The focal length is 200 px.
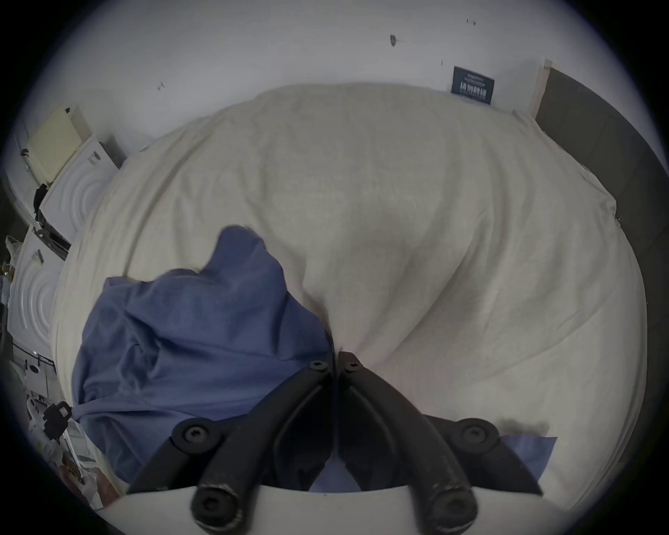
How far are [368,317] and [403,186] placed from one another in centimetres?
13.6

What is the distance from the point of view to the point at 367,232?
0.16 metres

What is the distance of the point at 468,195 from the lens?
17.1 cm

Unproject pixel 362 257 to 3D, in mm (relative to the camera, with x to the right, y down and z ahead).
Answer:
(22, -8, 151)

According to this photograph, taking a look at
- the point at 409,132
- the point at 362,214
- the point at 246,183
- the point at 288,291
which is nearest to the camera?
the point at 288,291

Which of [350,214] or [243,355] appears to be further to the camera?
[350,214]

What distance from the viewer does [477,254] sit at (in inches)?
5.54

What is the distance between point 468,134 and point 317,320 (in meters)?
0.38

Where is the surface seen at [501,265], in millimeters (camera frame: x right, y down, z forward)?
(146, -2, 133)

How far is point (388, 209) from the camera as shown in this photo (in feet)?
0.56

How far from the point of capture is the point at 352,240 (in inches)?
6.29

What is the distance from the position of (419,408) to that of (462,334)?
0.06 metres

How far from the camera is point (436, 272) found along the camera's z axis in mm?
139

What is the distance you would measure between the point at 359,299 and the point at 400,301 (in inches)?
1.13

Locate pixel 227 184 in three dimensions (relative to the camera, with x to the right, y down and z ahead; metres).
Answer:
(-0.139, -0.109, 0.219)

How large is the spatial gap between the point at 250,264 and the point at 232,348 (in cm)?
6.6

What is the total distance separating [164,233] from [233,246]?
0.461ft

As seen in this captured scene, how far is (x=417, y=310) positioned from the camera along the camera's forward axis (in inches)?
5.06

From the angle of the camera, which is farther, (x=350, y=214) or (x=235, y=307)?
(x=350, y=214)

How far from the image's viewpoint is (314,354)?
119 millimetres

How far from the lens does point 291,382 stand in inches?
3.02

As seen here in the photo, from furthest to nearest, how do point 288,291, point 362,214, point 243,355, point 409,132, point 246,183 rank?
point 409,132, point 246,183, point 362,214, point 288,291, point 243,355

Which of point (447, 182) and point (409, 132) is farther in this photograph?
point (409, 132)
